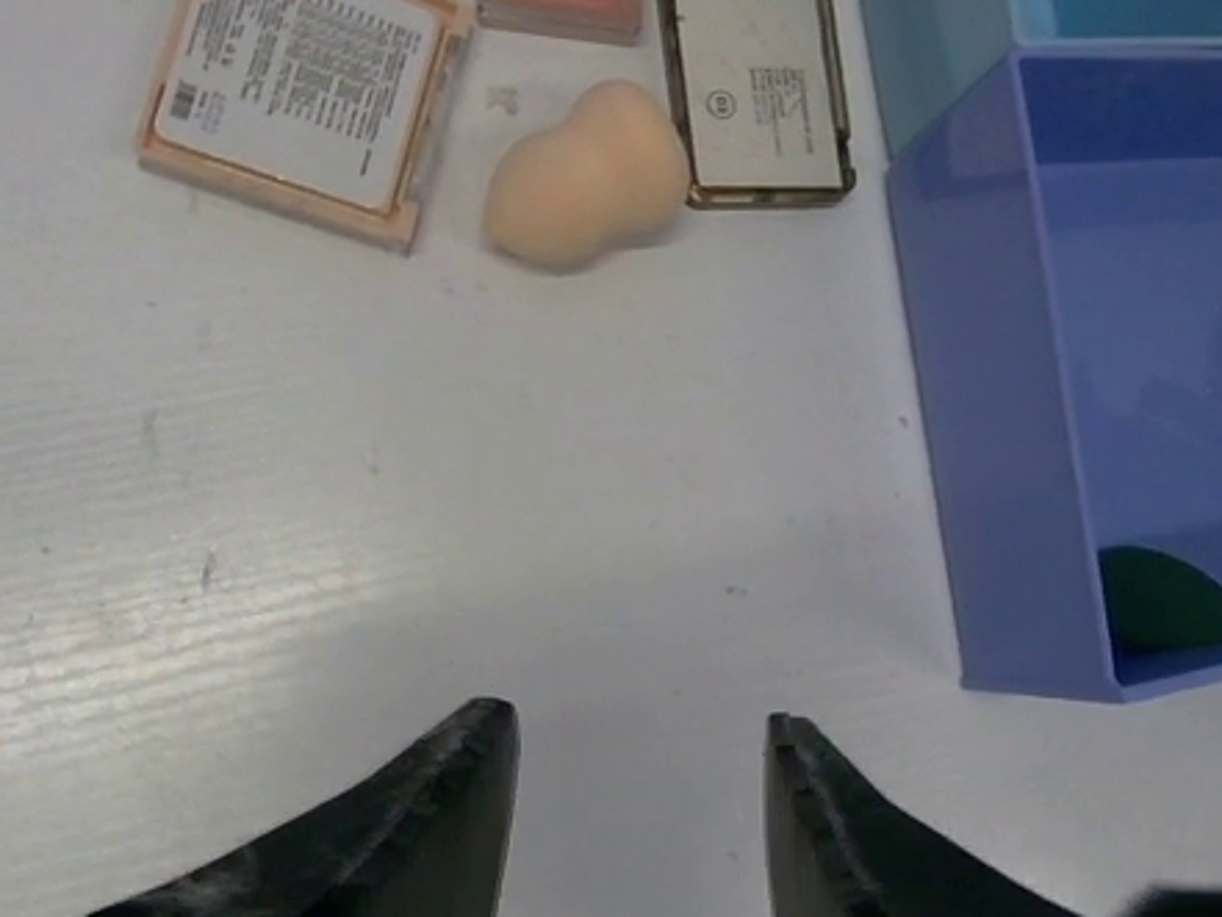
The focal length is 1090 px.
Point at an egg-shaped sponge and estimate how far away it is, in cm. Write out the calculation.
Pixel: (583, 178)
Edge pixels: (502, 253), (673, 125)
Size in the image = sqrt((673 - 502)**2 + (253 - 125)**2) = 214 px
Actual size ~ 5.6 cm
Distance = focal length * actual size / size in the image = 1090 * 5.6 / 214 = 28.5 cm
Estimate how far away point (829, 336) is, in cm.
33.1
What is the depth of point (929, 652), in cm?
33.7
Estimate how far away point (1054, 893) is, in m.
0.347
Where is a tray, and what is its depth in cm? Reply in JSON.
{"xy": [996, 408], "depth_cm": 29.9}
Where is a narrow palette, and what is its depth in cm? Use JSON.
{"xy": [752, 62], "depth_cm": 31.4}
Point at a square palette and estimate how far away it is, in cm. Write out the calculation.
Pixel: (303, 84)
Edge pixels: (168, 39), (434, 117)
Size in the image = sqrt((434 - 168)**2 + (117 - 39)**2) = 277 px
Actual size ~ 6.7 cm
Distance = focal length * actual size / size in the image = 1090 * 6.7 / 277 = 26.4 cm
